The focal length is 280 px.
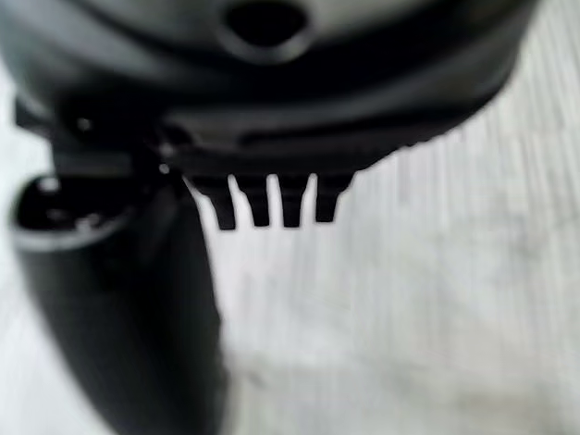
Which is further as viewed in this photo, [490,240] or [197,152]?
[490,240]

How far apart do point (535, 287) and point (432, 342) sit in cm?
20.9

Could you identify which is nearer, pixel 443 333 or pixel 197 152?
pixel 197 152

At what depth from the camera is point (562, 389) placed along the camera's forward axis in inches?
17.26

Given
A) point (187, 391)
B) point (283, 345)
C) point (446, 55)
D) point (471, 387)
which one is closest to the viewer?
point (446, 55)

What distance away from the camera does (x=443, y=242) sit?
0.597 meters

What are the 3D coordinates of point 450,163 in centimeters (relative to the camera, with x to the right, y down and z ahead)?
(36.3, -12.1, 63.5)

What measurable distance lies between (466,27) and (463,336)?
2.048 feet

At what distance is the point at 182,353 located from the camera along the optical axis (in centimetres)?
7.8

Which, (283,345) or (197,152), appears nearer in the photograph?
(197,152)

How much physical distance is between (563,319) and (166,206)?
0.661m

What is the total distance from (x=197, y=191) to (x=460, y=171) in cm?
67.8

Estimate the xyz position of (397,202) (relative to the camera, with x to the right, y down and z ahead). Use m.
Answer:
(0.257, -0.036, 0.670)

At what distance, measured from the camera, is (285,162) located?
6.9 cm

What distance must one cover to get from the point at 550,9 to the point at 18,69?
0.939m

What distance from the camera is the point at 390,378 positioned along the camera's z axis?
22.74 inches

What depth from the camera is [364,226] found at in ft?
2.240

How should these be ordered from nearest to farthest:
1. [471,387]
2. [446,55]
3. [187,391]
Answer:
[446,55] → [187,391] → [471,387]

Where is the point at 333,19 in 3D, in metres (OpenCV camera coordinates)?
(0.007, -0.033, 0.048)

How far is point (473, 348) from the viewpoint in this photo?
51.8 centimetres

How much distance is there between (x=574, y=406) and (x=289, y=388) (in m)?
0.526

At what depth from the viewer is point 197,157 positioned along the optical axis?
0.063m

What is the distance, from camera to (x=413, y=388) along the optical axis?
552 millimetres
